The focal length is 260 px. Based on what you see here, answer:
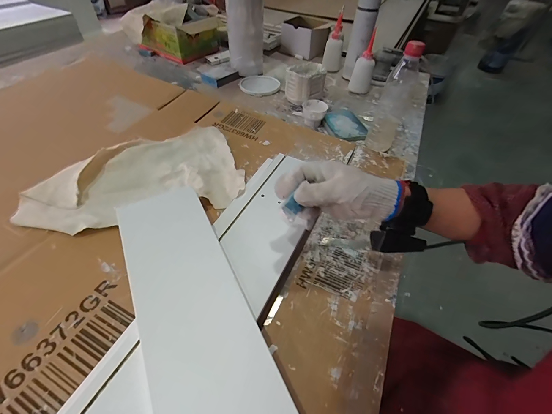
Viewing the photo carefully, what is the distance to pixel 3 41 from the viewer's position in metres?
1.272

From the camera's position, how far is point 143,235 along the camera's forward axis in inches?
14.64

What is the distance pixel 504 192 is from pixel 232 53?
31.99 inches

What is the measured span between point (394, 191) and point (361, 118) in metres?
0.474

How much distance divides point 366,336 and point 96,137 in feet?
2.200

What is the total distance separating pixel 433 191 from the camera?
0.347 metres

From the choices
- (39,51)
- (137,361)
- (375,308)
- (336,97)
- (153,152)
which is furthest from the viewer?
(39,51)

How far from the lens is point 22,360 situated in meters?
0.307

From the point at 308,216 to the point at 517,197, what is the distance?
9.43 inches

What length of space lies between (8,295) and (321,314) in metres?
0.427

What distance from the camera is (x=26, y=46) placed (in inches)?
52.43

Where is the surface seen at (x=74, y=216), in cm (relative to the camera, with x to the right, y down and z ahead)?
(-33.5, 1.7, 43.5)

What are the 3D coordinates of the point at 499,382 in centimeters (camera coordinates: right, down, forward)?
(24.5, 19.1, 28.6)

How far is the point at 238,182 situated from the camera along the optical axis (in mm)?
495

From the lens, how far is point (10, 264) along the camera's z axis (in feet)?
1.271

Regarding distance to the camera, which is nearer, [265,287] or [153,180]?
[265,287]

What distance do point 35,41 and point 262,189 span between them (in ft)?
5.542

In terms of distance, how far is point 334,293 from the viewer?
380 mm

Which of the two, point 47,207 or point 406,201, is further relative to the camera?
point 47,207

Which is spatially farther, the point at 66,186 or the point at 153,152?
the point at 153,152

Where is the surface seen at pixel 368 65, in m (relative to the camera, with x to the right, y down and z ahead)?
(0.281, -0.431, 0.795)

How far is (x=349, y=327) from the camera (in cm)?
35.0

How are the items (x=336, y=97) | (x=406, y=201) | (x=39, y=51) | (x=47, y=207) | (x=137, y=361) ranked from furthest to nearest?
(x=39, y=51), (x=336, y=97), (x=47, y=207), (x=406, y=201), (x=137, y=361)
